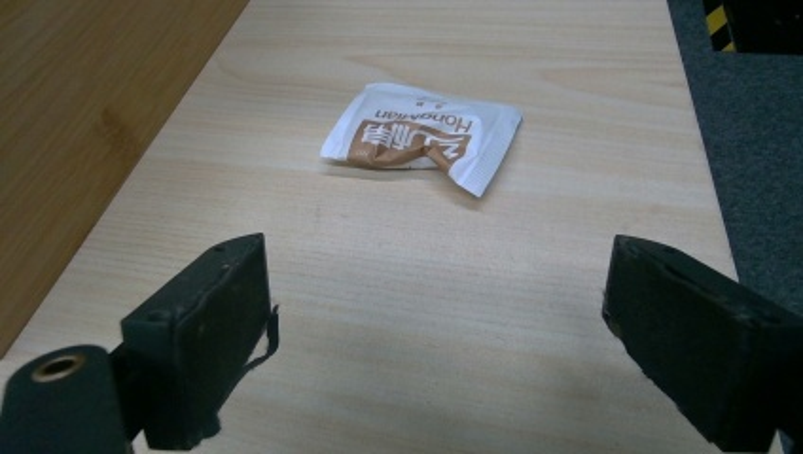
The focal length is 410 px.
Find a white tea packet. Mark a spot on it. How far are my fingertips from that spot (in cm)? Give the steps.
Where the fingertips would meet: pixel (433, 250), depth: about 11.2 cm
White tea packet: pixel (406, 127), depth: about 15.7 cm
Forward = object depth - fingertip depth = 15.7 - 11.2 = 4.5 cm
Right of the fingertips: about -0.7 cm
Down from the fingertips: about -4.4 cm
Straight-line distance = sqrt(forward^2 + right^2 + down^2) = sqrt(4.5^2 + (-0.7)^2 + (-4.4)^2) = 6.3 cm
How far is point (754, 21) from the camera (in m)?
1.01
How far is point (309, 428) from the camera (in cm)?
11.3
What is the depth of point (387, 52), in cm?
19.8
